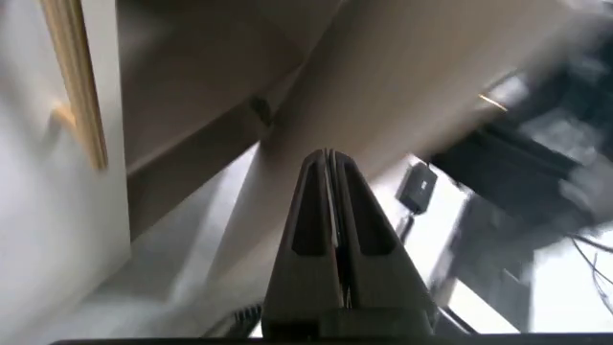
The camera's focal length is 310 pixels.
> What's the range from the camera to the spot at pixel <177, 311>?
about 67.3 cm
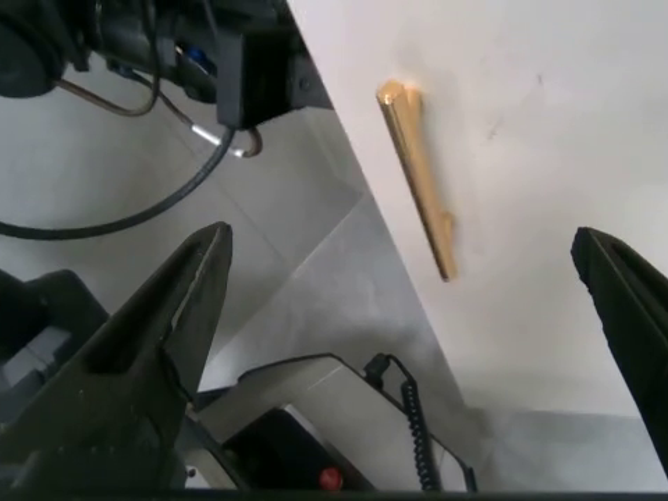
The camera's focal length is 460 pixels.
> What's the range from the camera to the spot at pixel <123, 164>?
about 75.0 cm
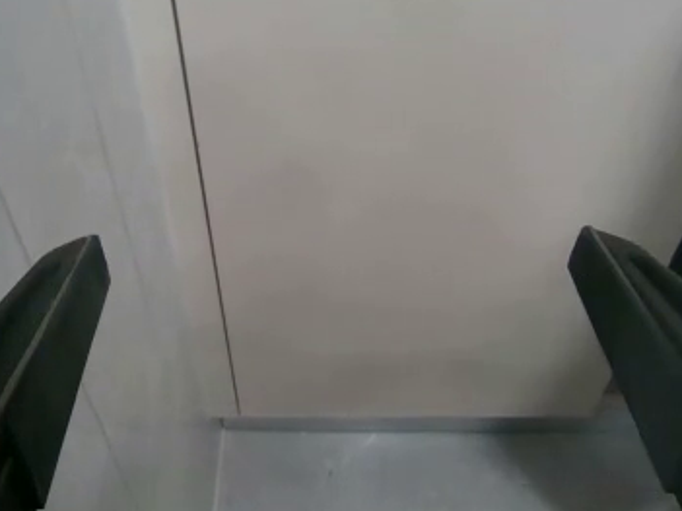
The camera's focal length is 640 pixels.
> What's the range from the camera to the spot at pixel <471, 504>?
about 76.2 cm
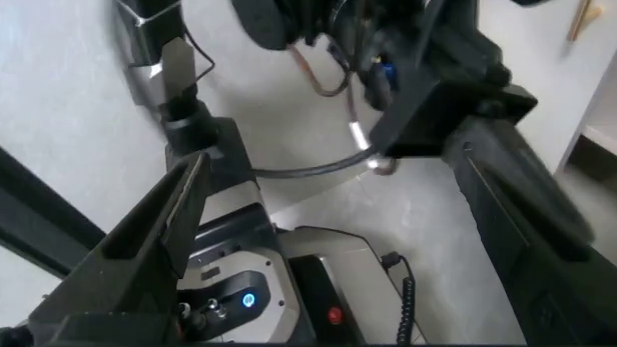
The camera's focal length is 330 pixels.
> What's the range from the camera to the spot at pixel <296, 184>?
about 107.9 cm
